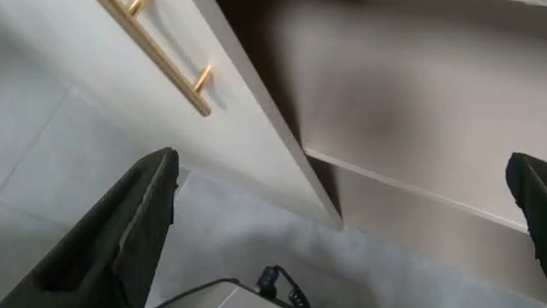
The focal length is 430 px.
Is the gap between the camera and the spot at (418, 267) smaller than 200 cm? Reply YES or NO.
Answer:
YES.
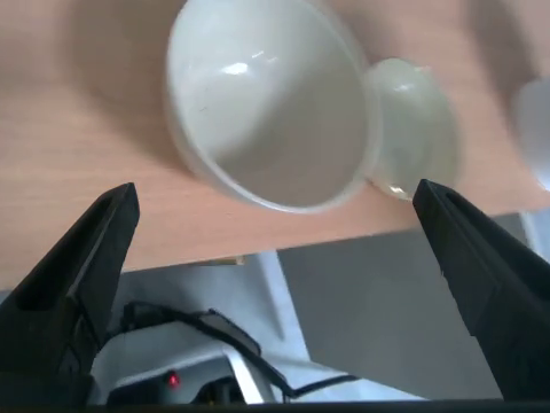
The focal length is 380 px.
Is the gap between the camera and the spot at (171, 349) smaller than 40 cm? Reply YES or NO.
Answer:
NO.
